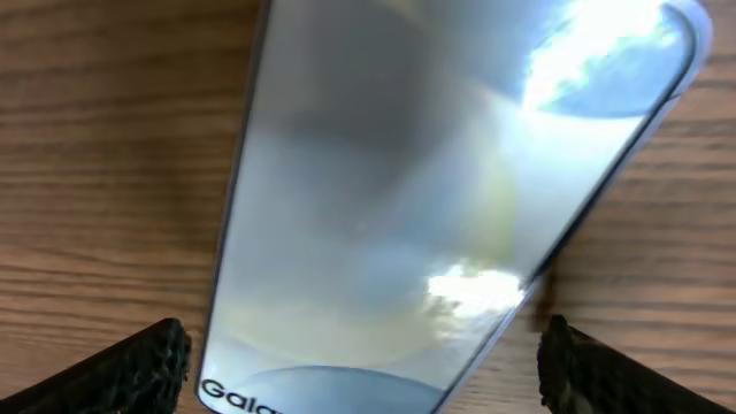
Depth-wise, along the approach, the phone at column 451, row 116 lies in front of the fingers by 1.2 cm.
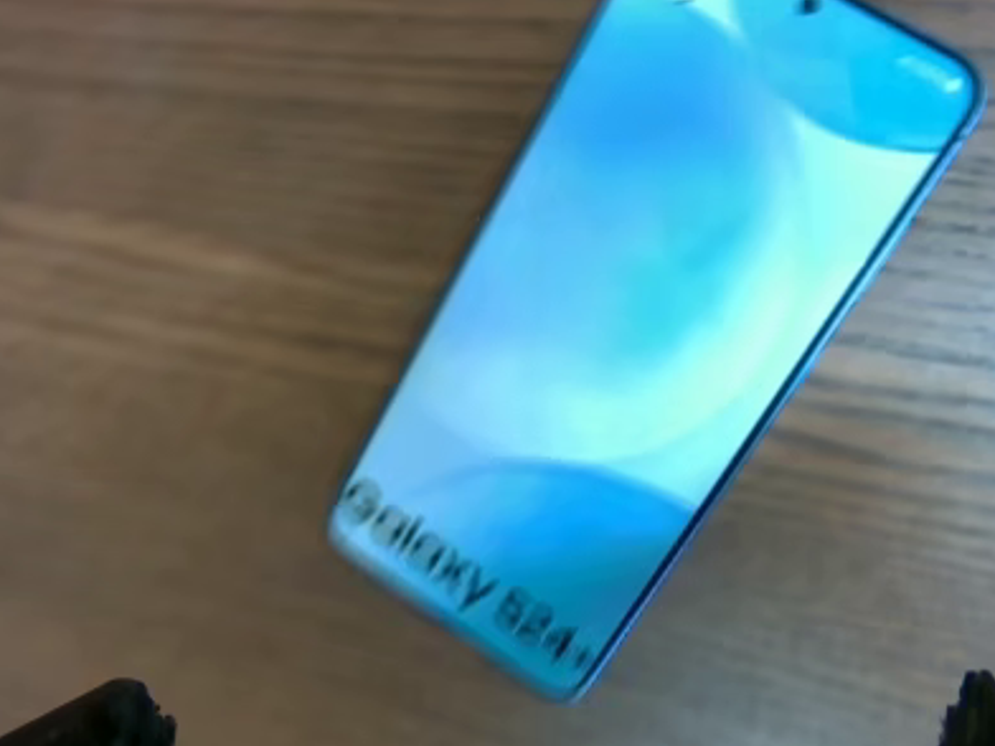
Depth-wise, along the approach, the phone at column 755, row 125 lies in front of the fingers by 10.3 cm.
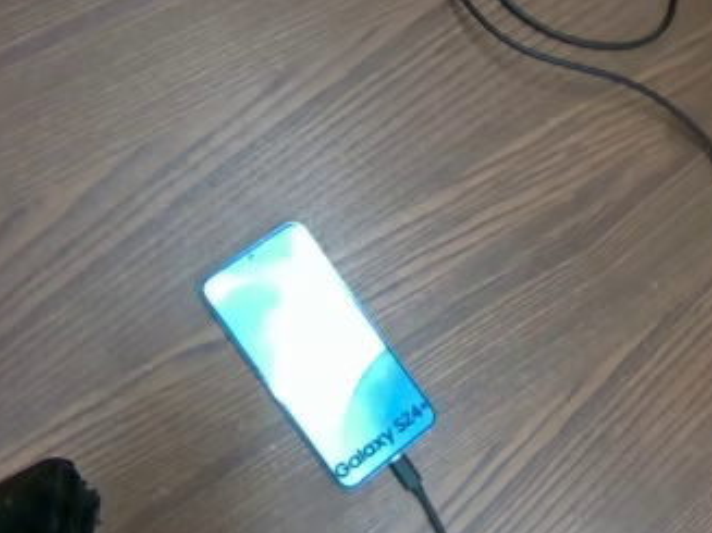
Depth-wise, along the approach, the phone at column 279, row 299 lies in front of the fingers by 31.3 cm.
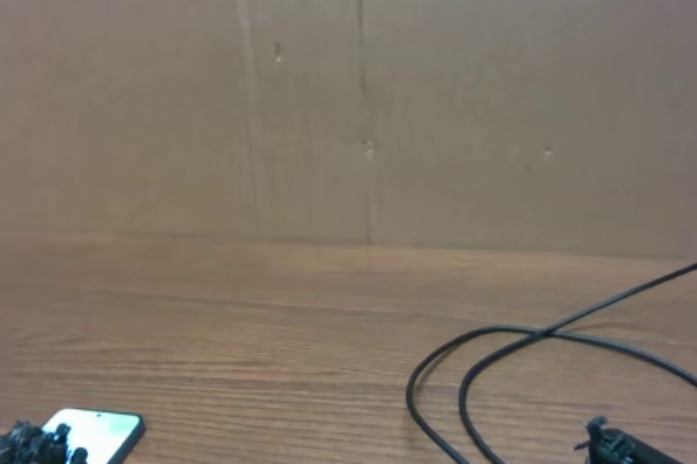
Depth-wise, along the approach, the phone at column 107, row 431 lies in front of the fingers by 22.0 cm.
